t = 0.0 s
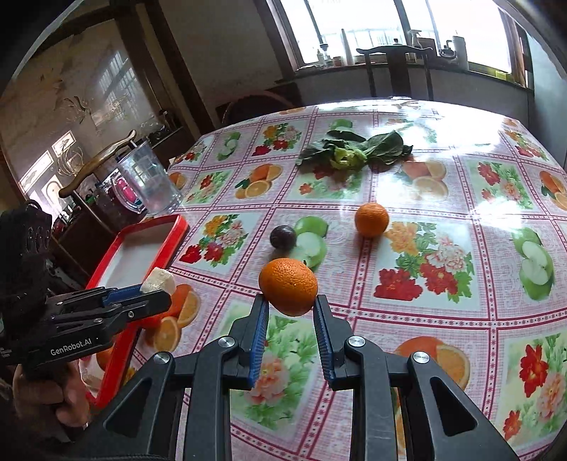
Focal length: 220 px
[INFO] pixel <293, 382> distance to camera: 13.7 cm
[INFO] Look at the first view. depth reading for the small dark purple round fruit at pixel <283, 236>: 21.9 cm
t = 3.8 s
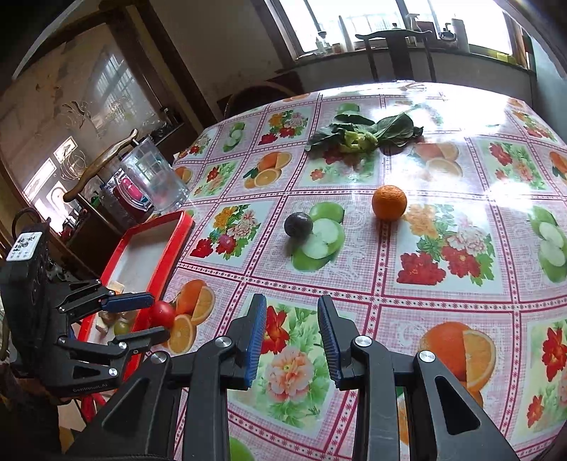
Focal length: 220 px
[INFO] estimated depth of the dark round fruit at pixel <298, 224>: 20.8 cm
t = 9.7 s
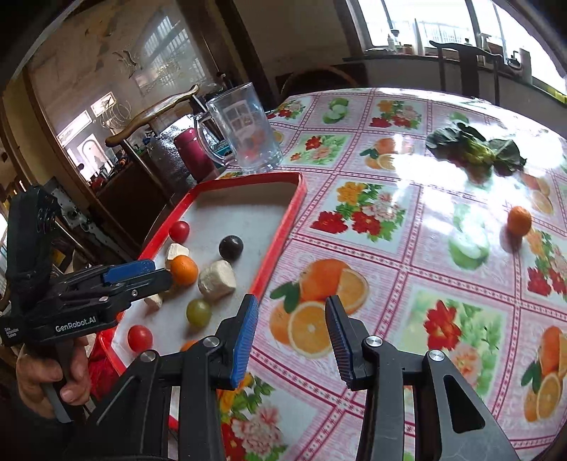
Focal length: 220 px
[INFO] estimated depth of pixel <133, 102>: 245.3 cm
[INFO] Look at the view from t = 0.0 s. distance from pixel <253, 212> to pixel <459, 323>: 27.2 cm
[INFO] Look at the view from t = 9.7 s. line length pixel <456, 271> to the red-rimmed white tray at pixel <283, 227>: 17.1 cm
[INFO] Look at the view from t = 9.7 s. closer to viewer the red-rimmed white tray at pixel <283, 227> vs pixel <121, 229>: the red-rimmed white tray at pixel <283, 227>
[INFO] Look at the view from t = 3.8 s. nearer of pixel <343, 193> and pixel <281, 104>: pixel <343, 193>
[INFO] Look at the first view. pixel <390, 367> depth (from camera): 6.7 cm
